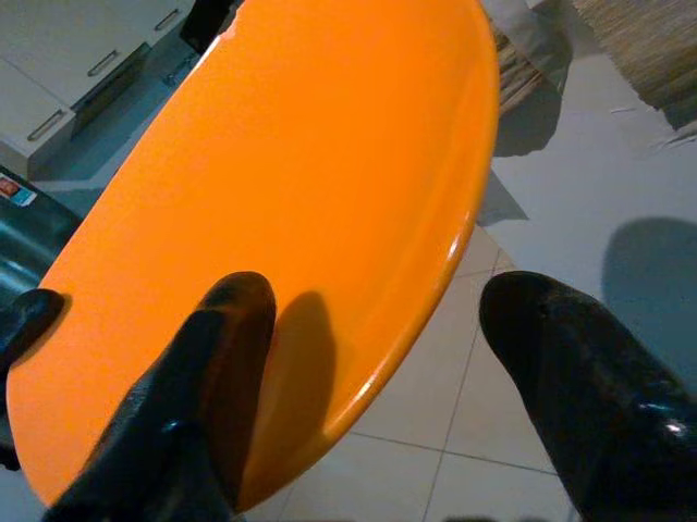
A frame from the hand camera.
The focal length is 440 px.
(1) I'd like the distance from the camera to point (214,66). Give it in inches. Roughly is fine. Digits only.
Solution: 9
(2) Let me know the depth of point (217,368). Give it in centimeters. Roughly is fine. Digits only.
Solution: 7
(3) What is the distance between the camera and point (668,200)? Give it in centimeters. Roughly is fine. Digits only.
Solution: 39
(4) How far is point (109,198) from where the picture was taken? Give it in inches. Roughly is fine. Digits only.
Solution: 9
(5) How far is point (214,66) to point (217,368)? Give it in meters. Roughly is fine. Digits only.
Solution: 0.20
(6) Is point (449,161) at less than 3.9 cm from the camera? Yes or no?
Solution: No
